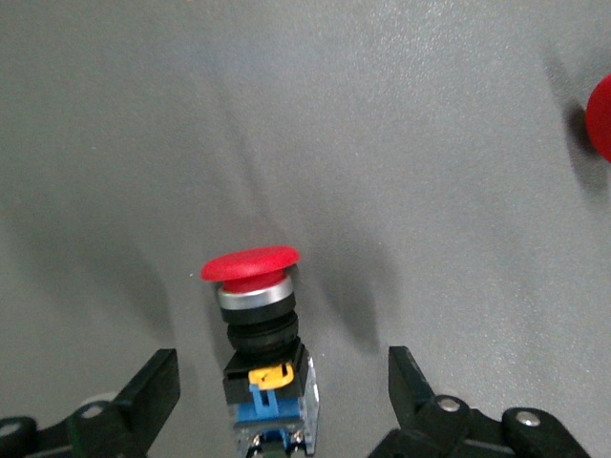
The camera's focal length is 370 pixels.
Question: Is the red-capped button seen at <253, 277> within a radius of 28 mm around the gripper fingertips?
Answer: no

